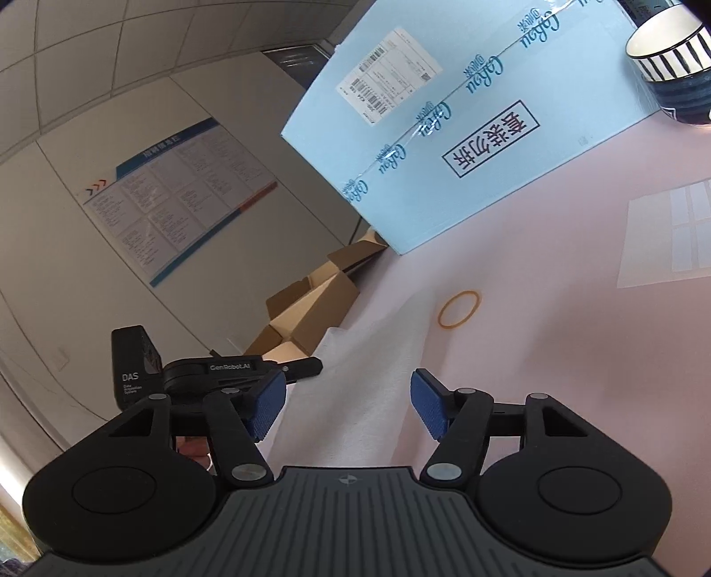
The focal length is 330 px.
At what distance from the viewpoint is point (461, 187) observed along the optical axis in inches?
15.59

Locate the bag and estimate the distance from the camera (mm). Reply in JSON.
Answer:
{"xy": [356, 377], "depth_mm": 313}

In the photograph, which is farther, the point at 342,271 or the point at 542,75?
the point at 342,271

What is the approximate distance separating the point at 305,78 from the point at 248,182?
70.59 inches

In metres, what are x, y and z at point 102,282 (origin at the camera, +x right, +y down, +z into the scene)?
(-1.254, -0.074, 1.383)

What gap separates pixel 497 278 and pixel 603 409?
165 mm

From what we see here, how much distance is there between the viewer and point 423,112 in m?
0.349

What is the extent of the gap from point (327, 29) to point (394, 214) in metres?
4.245

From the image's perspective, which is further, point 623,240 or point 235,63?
point 235,63

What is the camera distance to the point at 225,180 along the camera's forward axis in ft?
6.565

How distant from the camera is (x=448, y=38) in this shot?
265mm

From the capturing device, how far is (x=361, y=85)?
360 mm

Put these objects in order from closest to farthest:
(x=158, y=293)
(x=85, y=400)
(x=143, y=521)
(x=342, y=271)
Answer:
(x=143, y=521), (x=342, y=271), (x=85, y=400), (x=158, y=293)

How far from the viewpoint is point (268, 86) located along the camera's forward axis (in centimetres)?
255.0

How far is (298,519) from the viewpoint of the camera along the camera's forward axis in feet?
0.137

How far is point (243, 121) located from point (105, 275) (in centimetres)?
158.3

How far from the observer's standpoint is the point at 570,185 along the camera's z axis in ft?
0.832

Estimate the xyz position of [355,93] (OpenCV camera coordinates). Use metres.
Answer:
(0.014, -0.262, 0.371)
